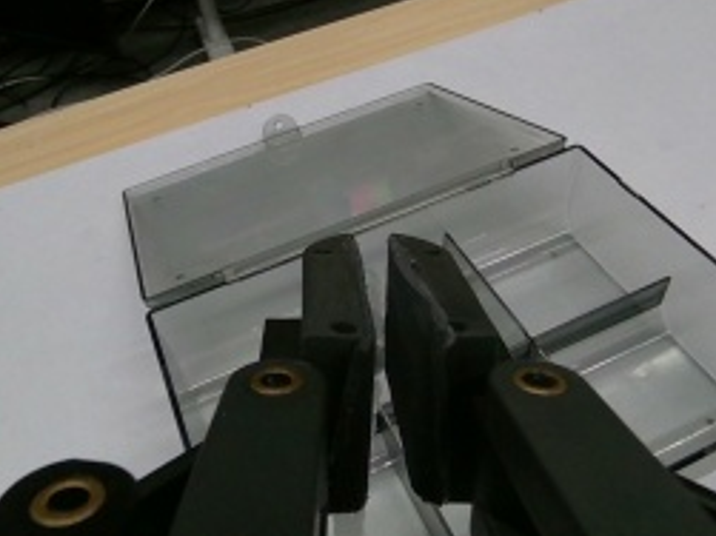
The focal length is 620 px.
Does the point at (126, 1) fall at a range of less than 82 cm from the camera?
no
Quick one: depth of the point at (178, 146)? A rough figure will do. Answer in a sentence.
From the viewpoint of this photo, the point at (178, 146) is 35 cm away.
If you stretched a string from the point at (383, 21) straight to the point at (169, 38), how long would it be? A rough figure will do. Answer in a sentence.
As the crow flies, the point at (383, 21) to the point at (169, 38) is 136 cm.
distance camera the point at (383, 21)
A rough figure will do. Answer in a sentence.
Judging by eye, the point at (383, 21) is 45 cm from the camera.
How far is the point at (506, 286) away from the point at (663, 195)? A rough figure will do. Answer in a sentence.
The point at (506, 286) and the point at (663, 195) are 9 cm apart.
